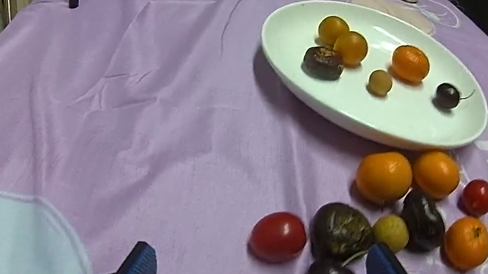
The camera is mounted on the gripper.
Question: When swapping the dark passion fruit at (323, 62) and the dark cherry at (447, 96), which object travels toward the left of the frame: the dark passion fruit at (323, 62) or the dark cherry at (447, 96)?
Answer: the dark cherry

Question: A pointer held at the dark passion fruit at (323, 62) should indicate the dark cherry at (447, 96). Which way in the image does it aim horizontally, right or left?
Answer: right

